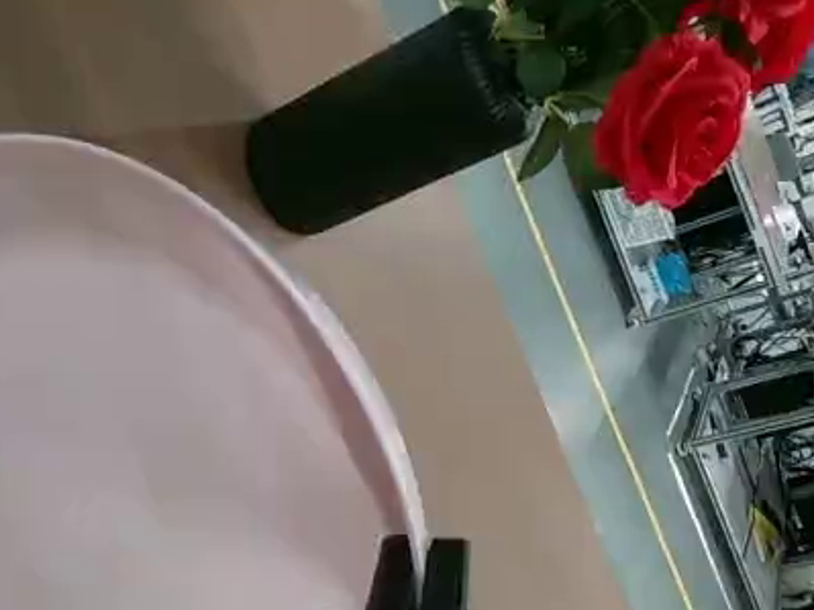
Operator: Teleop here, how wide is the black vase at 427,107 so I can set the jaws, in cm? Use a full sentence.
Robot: Edge to edge, the black vase at 427,107 spans 9.1 cm.
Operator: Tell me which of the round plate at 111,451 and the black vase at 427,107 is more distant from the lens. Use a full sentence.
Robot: For the round plate at 111,451 versus the black vase at 427,107, the deeper object is the black vase.
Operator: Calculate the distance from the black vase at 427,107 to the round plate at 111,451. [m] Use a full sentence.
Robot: A straight line from the black vase at 427,107 to the round plate at 111,451 would be 0.354 m long.
